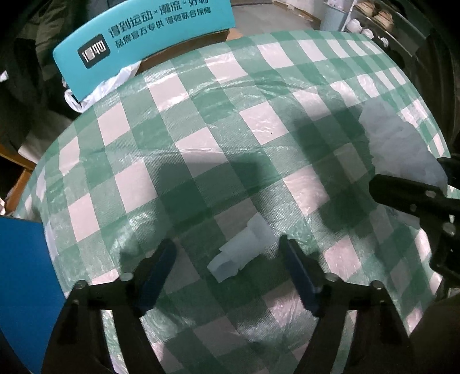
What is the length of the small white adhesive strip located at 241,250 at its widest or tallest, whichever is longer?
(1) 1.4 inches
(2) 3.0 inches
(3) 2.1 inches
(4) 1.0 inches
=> (3) 2.1 inches
